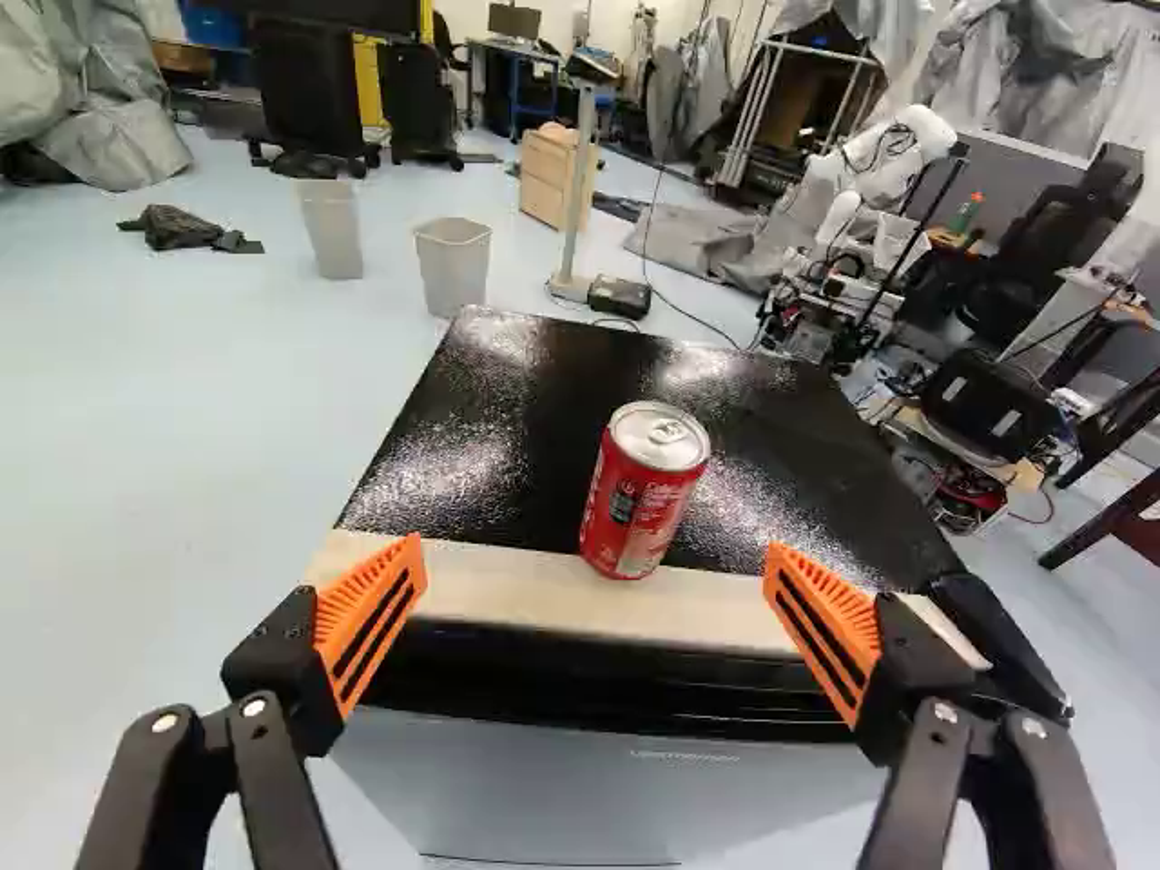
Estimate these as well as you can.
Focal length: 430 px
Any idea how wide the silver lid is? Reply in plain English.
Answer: My estimate is 5.4 cm.
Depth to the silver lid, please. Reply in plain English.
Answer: It's 23.7 cm away.
